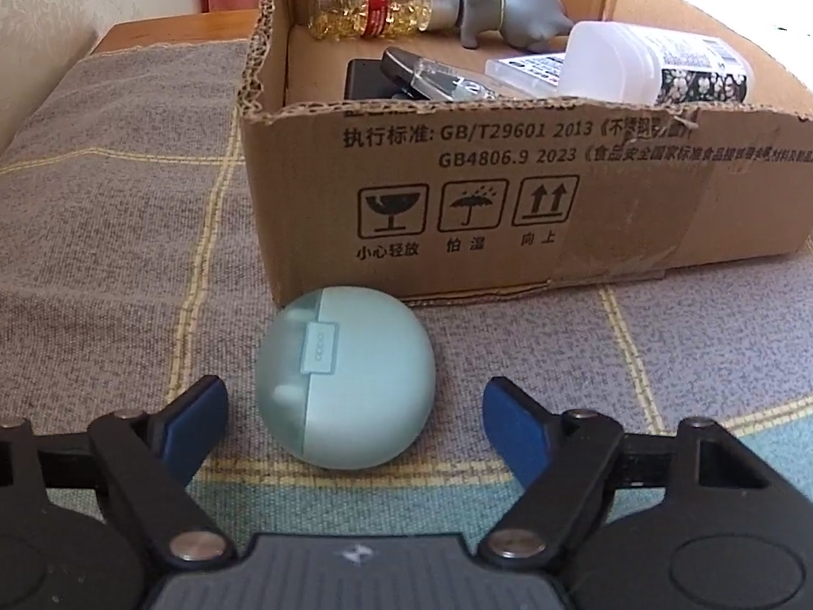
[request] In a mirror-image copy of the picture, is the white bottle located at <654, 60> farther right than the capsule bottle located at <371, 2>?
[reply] no
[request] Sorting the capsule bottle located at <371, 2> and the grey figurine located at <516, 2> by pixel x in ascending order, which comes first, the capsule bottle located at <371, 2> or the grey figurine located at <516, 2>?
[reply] the capsule bottle
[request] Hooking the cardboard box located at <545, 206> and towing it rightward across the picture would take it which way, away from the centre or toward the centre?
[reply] away from the centre
